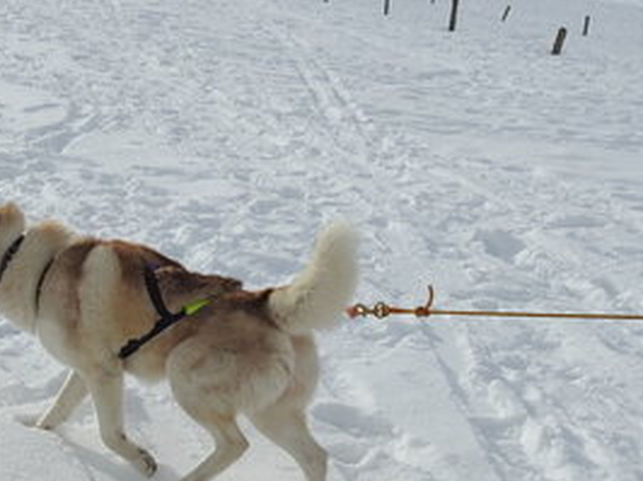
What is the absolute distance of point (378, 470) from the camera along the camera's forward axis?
5.18 meters

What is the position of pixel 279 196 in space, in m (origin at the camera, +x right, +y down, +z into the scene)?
(-0.46, -0.44, 9.97)

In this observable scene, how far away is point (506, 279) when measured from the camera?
8400mm

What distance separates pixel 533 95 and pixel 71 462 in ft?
44.5

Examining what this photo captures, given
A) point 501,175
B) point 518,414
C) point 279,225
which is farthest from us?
point 501,175

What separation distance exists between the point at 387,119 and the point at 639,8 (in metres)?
26.3

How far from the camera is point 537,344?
711cm

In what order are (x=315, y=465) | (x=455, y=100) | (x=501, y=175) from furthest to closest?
1. (x=455, y=100)
2. (x=501, y=175)
3. (x=315, y=465)

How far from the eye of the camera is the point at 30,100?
12.8 meters

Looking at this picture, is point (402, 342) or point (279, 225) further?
point (279, 225)

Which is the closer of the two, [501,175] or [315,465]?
[315,465]

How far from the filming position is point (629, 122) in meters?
15.4

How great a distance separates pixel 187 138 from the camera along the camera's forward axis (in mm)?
11775

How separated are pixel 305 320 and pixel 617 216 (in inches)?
267

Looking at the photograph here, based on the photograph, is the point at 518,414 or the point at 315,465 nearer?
the point at 315,465

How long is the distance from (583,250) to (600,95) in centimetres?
919

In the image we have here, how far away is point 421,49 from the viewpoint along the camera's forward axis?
21082 millimetres

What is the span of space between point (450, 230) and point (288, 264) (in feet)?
6.70

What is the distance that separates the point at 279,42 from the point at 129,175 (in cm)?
1036

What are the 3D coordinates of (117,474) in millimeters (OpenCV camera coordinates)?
(-1090, 1251, 4819)

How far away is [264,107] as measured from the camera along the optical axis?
1391 cm

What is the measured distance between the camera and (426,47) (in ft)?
70.8

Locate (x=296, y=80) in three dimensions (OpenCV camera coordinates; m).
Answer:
(-0.45, -2.64, 16.11)
